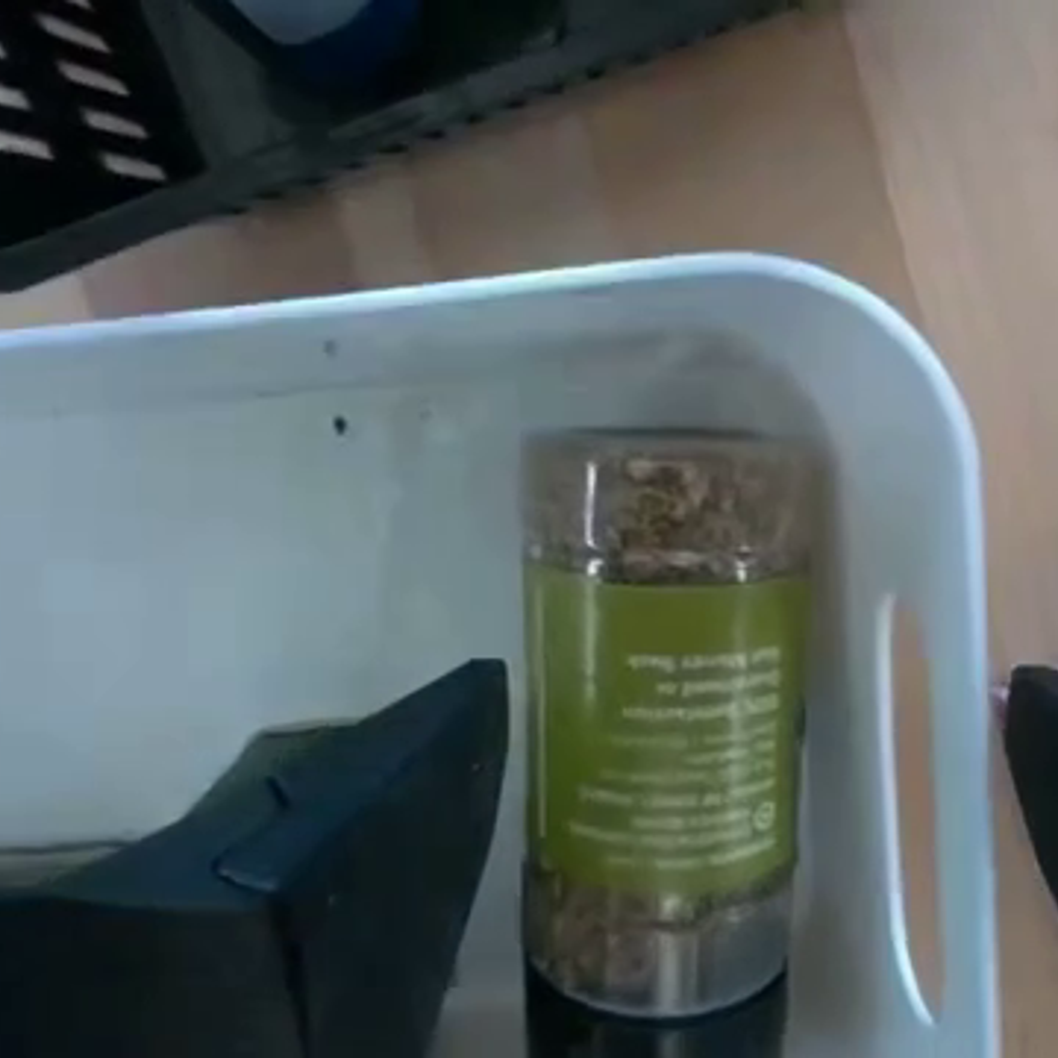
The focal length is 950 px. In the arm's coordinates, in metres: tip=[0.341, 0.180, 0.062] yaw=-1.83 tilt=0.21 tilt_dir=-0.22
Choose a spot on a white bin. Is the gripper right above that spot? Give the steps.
White bin: pixel (107, 542)
Spot straight below the gripper: (726, 589)
Error right in the picture ≈ -0.113 m
Error up in the picture ≈ 0.010 m
Picture right, in the arm's axes = (cos(yaw), sin(yaw)) = (cos(-1.83), sin(-1.83)) = (-0.256, -0.967)
Picture up, in the arm's axes = (-sin(yaw), cos(yaw)) = (0.967, -0.256)
Move = error right × picture right + error up × picture up = -0.113 × (-0.256, -0.967) + 0.010 × (0.967, -0.256) = (0.039, 0.107) m
Goal = tip + move = (0.341, 0.180) + (0.039, 0.107) = (0.380, 0.287) m
Distance to move = √(0.039² + 0.107²) = 0.114 m
Lined up (within 0.02 m)? 0.114 ≥ 0.02, so no
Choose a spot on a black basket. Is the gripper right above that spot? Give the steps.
Black basket: pixel (86, 121)
Spot straight below the gripper: (726, 589)
Error right in the picture ≈ -0.097 m
Error up in the picture ≈ 0.077 m
Picture right, in the arm's axes = (cos(yaw), sin(yaw)) = (cos(-1.83), sin(-1.83)) = (-0.256, -0.967)
Picture up, in the arm's axes = (-sin(yaw), cos(yaw)) = (0.967, -0.256)
Move = error right × picture right + error up × picture up = -0.097 × (-0.256, -0.967) + 0.077 × (0.967, -0.256) = (0.099, 0.074) m
Goal = tip + move = (0.341, 0.180) + (0.099, 0.074) = (0.440, 0.254) m
Distance to move = √(0.099² + 0.074²) = 0.124 m
Lined up (within 0.02 m)? 0.124 ≥ 0.02, so no
